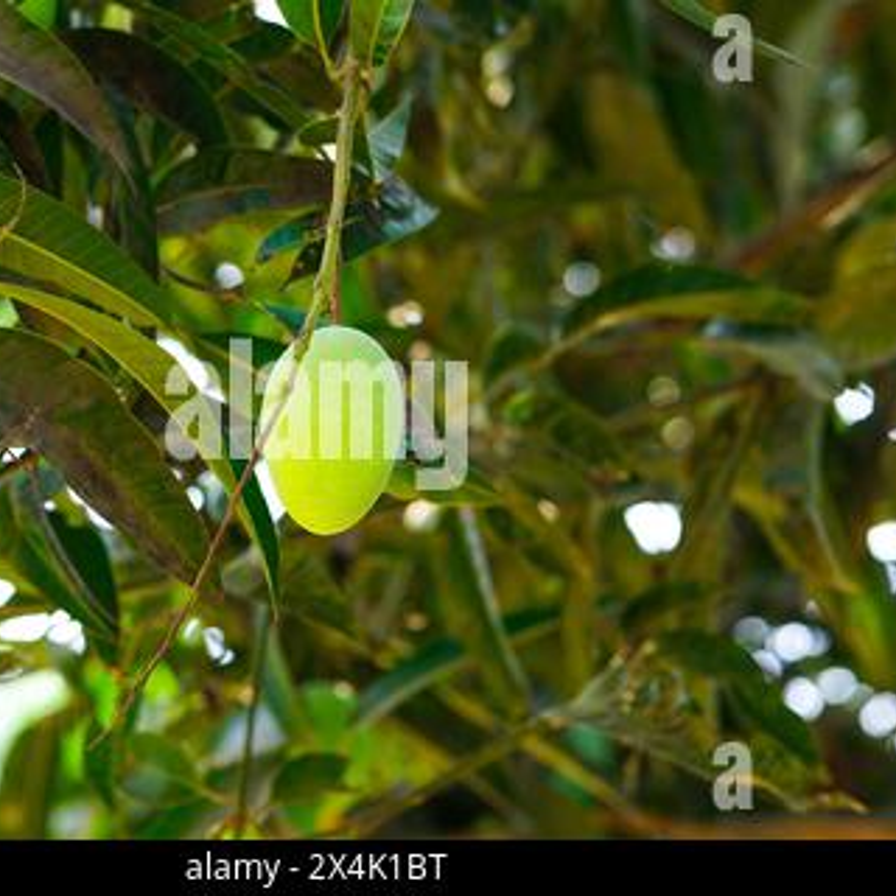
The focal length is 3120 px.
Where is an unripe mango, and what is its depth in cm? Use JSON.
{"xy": [334, 429], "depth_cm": 128.7}
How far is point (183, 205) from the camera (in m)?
1.683
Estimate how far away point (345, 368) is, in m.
1.292
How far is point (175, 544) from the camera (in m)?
1.461
